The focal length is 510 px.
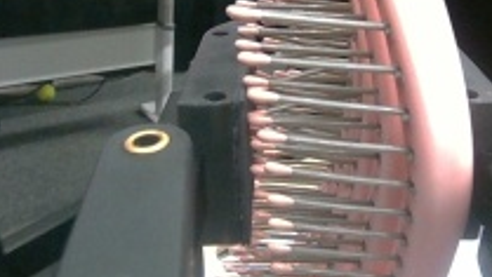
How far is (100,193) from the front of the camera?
0.068 m

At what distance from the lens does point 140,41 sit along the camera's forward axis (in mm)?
1772

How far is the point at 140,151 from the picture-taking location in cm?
7.7

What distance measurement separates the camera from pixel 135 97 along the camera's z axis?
210.1 centimetres

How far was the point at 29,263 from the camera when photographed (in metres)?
0.073

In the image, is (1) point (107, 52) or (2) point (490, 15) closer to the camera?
(2) point (490, 15)

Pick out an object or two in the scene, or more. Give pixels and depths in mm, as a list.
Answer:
- pink brush (408,107): 75 mm

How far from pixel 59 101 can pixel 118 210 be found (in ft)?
6.801

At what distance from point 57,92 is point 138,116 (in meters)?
0.350

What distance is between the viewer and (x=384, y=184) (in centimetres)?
8.1

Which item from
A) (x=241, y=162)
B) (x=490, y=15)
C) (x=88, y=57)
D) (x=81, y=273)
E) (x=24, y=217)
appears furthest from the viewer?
(x=88, y=57)

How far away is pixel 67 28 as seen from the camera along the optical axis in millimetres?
1801

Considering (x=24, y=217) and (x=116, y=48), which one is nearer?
(x=24, y=217)

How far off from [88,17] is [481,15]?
130.0 centimetres

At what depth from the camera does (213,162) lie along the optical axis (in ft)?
0.280

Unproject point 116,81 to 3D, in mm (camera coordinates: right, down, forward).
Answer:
(-542, -249, 2216)

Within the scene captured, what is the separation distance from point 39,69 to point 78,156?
30.4cm

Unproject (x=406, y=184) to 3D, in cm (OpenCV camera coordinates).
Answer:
(2.5, 0.7, 7.9)
